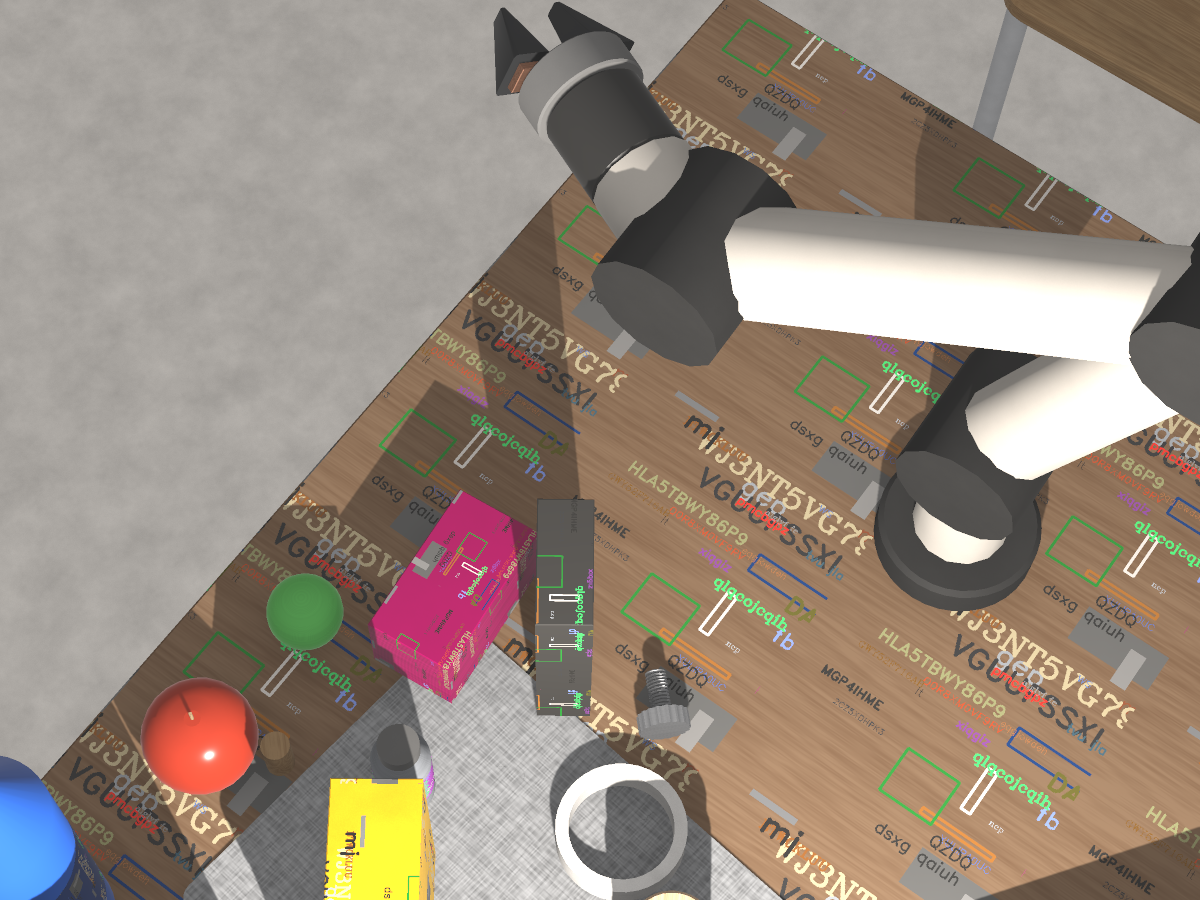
the box located at (564, 606) measured width: 0.04 m.
